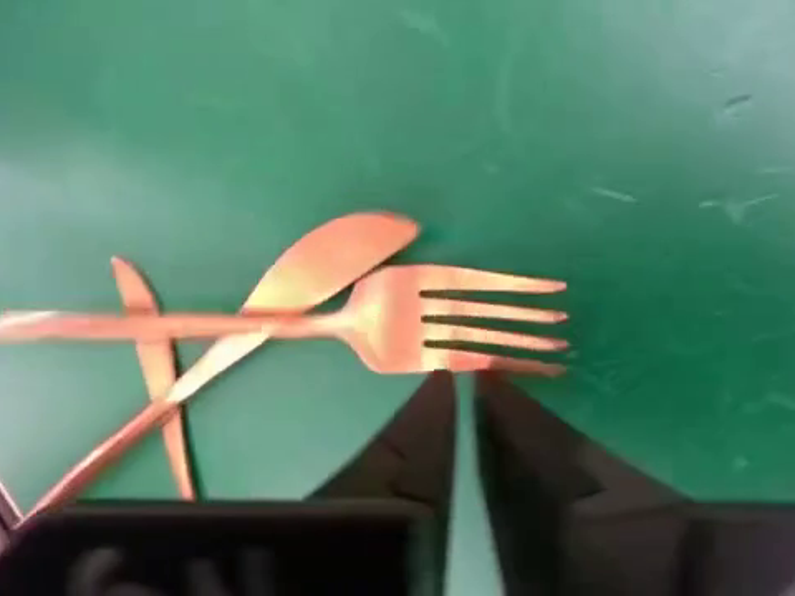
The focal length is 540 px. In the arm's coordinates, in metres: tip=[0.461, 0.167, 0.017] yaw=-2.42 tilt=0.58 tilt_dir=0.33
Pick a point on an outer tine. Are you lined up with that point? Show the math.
Outer tine: at (515, 365)
Going straight down, the gripper lands at: (482, 381)
Gap right in the image ≈ 0.009 m
Gap up in the image ≈ 0.006 m
Image right, in the arm's axes = (cos(yaw), sin(yaw)) = (cos(-2.42), sin(-2.42)) = (-0.751, -0.661)
Image up, in the arm's axes = (-sin(yaw), cos(yaw)) = (0.661, -0.751)
Move = gap right × image right + gap up × image up = 0.009 × (-0.751, -0.661) + 0.006 × (0.661, -0.751) = (-0.003, -0.010) m
Target = tip + move = (0.461, 0.167) + (-0.003, -0.010) = (0.458, 0.157) m
Distance to move = √((-0.003)² + (-0.010)²) = 0.010 m
Lined up (within 0.02 m)? 0.010 < 0.02, so yes
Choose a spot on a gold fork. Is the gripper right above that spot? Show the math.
Gold fork: at (424, 318)
Going straight down, the gripper lands at: (482, 381)
Gap right in the image ≈ -0.012 m
Gap up in the image ≈ 0.013 m
Image right, in the arm's axes = (cos(yaw), sin(yaw)) = (cos(-2.42), sin(-2.42)) = (-0.751, -0.661)
Image up, in the arm's axes = (-sin(yaw), cos(yaw)) = (0.661, -0.751)
Move = gap right × image right + gap up × image up = -0.012 × (-0.751, -0.661) + 0.013 × (0.661, -0.751) = (0.018, -0.002) m
Target = tip + move = (0.461, 0.167) + (0.018, -0.002) = (0.479, 0.165) m
Distance to move = √(0.018² + (-0.002)²) = 0.018 m
Lined up (within 0.02 m)? 0.018 < 0.02, so yes
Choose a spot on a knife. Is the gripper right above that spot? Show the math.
Knife: at (312, 265)
Going straight down, the gripper lands at: (482, 381)
Gap right in the image ≈ -0.040 m
Gap up in the image ≈ 0.024 m
Image right, in the arm's axes = (cos(yaw), sin(yaw)) = (cos(-2.42), sin(-2.42)) = (-0.751, -0.661)
Image up, in the arm's axes = (-sin(yaw), cos(yaw)) = (0.661, -0.751)
Move = gap right × image right + gap up × image up = -0.040 × (-0.751, -0.661) + 0.024 × (0.661, -0.751) = (0.046, 0.008) m
Target = tip + move = (0.461, 0.167) + (0.046, 0.008) = (0.507, 0.175) m
Distance to move = √(0.046² + 0.008²) = 0.047 m
Lined up (within 0.02 m)? 0.047 ≥ 0.02, so no
